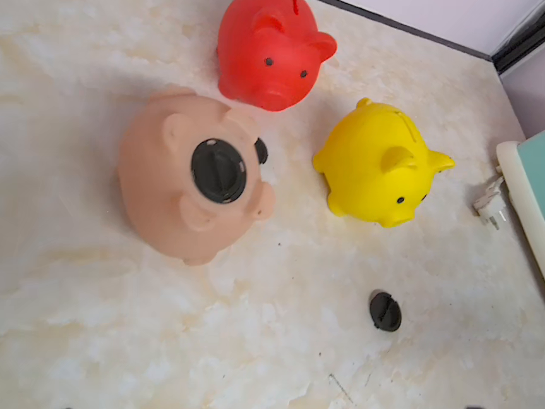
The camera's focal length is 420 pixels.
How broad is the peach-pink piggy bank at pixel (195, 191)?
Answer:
My estimate is 10.9 cm.
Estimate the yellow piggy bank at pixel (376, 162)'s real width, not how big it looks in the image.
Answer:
Roughly 10.9 cm.
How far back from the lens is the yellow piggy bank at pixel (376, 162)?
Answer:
The camera is 39.9 cm from the yellow piggy bank at pixel (376, 162).
